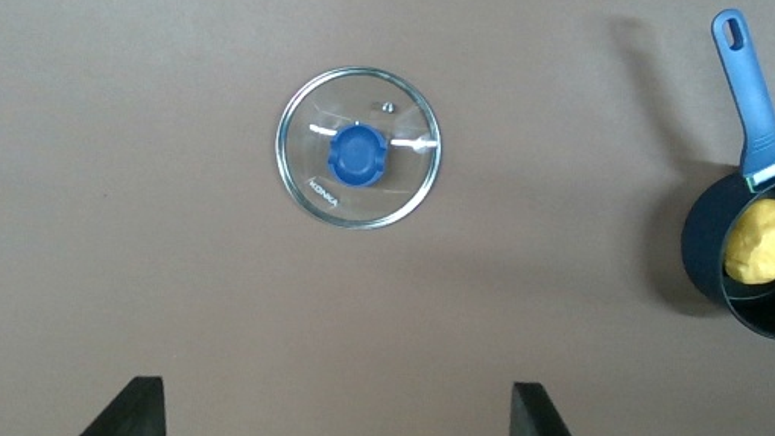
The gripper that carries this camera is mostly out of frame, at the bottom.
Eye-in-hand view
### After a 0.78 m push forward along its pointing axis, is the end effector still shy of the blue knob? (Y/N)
N.

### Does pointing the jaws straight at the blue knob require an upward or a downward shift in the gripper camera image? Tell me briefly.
Up, in its own frame.

